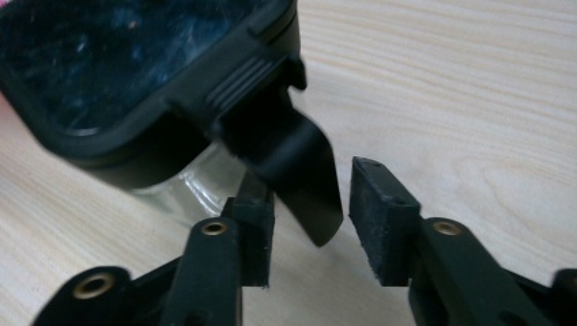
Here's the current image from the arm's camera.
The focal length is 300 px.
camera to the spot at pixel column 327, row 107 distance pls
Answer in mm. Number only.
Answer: 161
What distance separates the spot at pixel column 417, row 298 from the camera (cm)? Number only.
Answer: 6.7
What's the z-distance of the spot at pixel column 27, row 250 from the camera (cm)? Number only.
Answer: 14.6
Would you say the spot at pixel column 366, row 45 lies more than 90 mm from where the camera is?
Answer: yes
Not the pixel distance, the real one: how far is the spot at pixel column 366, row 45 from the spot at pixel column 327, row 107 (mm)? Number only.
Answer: 52
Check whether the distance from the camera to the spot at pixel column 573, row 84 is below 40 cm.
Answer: yes
